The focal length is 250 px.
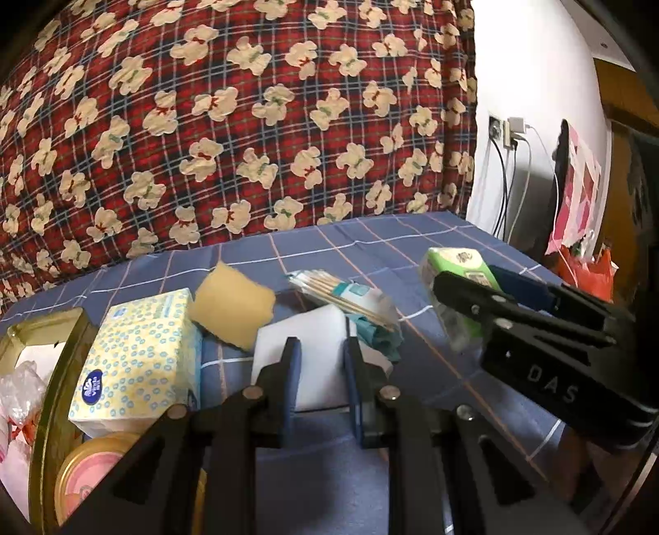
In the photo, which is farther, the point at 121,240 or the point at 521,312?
the point at 121,240

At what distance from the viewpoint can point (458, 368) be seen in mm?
183

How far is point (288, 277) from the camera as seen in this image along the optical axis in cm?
23.2

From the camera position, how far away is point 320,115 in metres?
0.373

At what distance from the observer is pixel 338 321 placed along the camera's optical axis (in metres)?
0.126

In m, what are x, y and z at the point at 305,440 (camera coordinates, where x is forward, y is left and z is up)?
(0.139, 0.011, -0.103)

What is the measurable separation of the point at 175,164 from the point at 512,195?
90.1cm

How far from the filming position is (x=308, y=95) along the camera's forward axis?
0.345 metres

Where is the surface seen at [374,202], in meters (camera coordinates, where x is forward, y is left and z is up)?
(0.497, -0.108, 0.165)

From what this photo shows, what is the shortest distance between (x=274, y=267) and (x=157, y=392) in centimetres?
24.6

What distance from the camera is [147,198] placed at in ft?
1.060

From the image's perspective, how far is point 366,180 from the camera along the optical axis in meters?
0.466

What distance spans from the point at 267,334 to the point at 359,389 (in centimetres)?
7.9

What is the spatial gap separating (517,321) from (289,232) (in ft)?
1.335

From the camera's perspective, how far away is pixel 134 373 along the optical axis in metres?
0.116

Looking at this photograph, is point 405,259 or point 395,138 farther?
point 395,138

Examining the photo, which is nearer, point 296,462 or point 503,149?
point 296,462

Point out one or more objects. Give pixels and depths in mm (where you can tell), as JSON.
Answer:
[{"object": "yellow tissue box", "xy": [139, 358], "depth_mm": 126}, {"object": "gold tin", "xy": [45, 370]}, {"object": "white foam block", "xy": [304, 350], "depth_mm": 117}]
